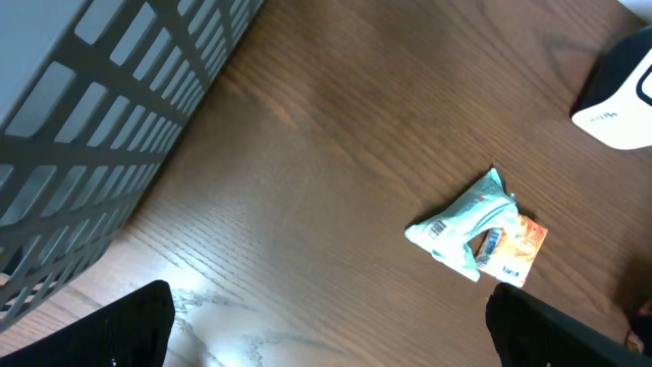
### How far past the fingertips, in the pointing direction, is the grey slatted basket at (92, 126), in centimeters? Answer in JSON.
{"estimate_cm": 6.9}

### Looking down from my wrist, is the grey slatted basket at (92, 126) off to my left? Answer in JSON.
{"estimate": true}

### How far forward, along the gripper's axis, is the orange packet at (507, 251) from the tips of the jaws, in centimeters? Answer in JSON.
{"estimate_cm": 21.8}

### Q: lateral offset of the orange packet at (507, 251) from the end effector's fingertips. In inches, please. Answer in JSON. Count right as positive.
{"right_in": 7.7}

